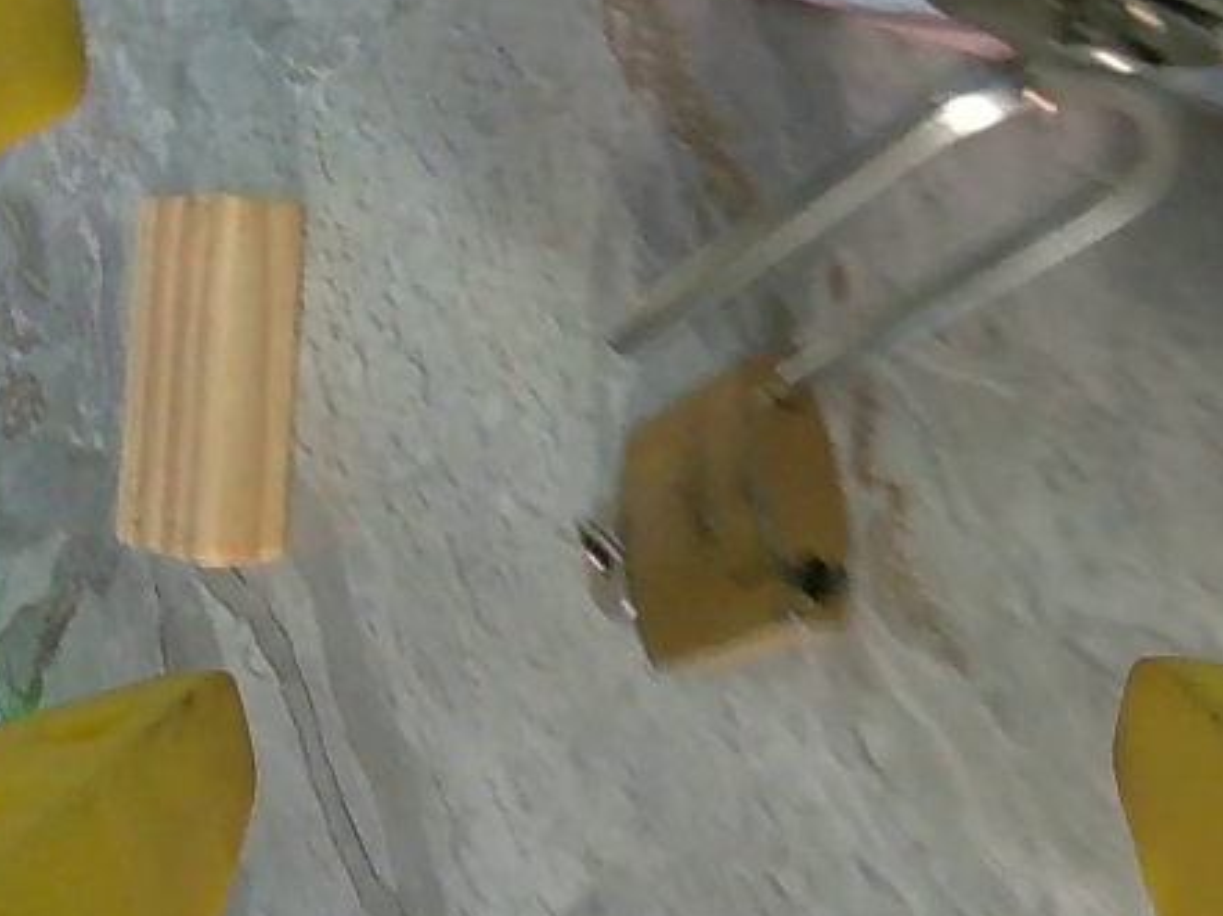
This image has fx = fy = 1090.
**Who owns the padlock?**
I can't tell that from the photo.

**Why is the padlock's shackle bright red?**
The shackle isn't red; it's a silvery metal colour.

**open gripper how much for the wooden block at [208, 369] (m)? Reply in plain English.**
Measured across, the wooden block at [208, 369] comes to 0.030 metres.

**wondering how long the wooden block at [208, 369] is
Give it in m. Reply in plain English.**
The real-world length of the wooden block at [208, 369] comes to approximately 0.059 metres.

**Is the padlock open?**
Yes, it's open.

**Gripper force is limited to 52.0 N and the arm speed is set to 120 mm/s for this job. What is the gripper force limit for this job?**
The gripper force limit is 52.0 N.

